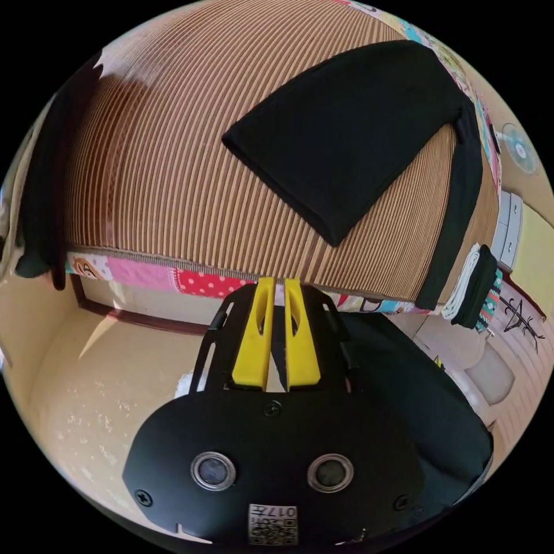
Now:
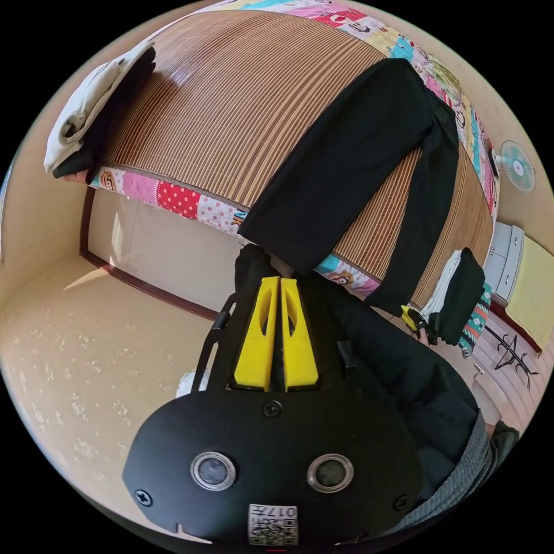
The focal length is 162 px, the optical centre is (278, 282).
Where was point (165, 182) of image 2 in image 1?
[186, 270]
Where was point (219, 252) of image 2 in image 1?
hidden
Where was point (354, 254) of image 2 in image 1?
[408, 291]
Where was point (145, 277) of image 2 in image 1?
[157, 313]
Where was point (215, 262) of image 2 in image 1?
hidden
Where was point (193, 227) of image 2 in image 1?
hidden
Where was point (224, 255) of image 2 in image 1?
hidden
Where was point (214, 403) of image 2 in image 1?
on the gripper
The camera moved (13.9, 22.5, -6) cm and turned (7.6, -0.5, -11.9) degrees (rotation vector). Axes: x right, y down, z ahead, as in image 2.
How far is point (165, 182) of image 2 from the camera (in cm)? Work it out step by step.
In image 1: (186, 270)
Lens distortion: too large to triangulate
Depth ≈ 29.0 cm
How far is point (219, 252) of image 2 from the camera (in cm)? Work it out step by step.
In image 1: hidden, so can't triangulate
Depth ≈ 103.8 cm
